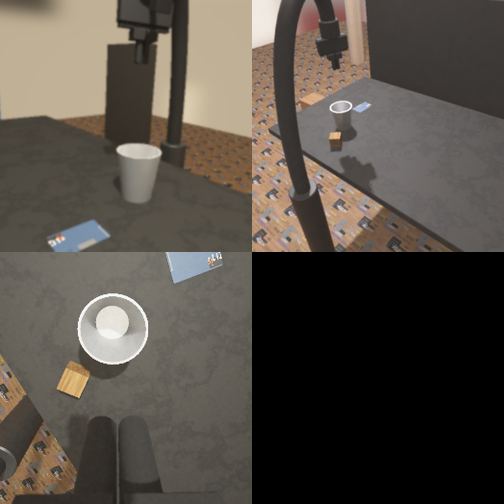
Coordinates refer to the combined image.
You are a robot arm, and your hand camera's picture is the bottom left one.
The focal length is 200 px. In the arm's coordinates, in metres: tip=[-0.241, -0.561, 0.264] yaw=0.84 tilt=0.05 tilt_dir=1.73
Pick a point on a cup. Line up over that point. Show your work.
Cup: pixel (112, 329)
Spot straight below the gripper: (111, 335)
Offset right in the image ≈ 0.003 m
Offset up in the image ≈ 0.010 m
Image right, in the arm's axes = (cos(yaw), sin(yaw)) = (cos(0.84), sin(0.84)) = (0.667, 0.745)
Image up, in the arm's axes = (-sin(yaw), cos(yaw)) = (-0.745, 0.667)
Move = offset right × image right + offset up × image up = 0.003 × (0.667, 0.745) + 0.010 × (-0.745, 0.667) = (-0.005, 0.009) m
Target = tip + move = (-0.241, -0.561) + (-0.005, 0.009) = (-0.246, -0.552) m
Distance to move = √((-0.005)² + 0.009²) = 0.010 m
Lined up before moving (within 0.02 m)? 0.010 < 0.02, so yes
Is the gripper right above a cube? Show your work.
Cube: pixel (74, 379)
Spot straight below the gripper: (111, 335)
Offset right in the image ≈ -0.064 m
Offset up in the image ≈ -0.067 m
Image right, in the arm's axes = (cos(yaw), sin(yaw)) = (cos(0.84), sin(0.84)) = (0.667, 0.745)
Image up, in the arm's axes = (-sin(yaw), cos(yaw)) = (-0.745, 0.667)
Move = offset right × image right + offset up × image up = -0.064 × (0.667, 0.745) + (-0.067) × (-0.745, 0.667) = (0.007, -0.092) m
Target = tip + move = (-0.241, -0.561) + (0.007, -0.092) = (-0.234, -0.653) m
Distance to move = √(0.007² + (-0.092)²) = 0.092 m
Lined up (within 0.02 m)? 0.092 ≥ 0.02, so no
